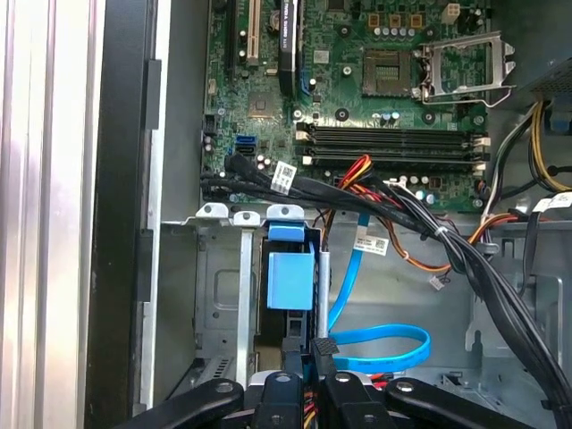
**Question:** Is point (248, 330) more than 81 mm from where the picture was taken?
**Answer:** yes

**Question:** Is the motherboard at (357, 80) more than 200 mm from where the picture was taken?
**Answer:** yes

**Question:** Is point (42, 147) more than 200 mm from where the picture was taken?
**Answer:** yes

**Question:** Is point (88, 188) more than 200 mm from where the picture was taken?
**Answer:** yes

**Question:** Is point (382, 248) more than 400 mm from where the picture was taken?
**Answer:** no

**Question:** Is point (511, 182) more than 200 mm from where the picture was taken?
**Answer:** yes

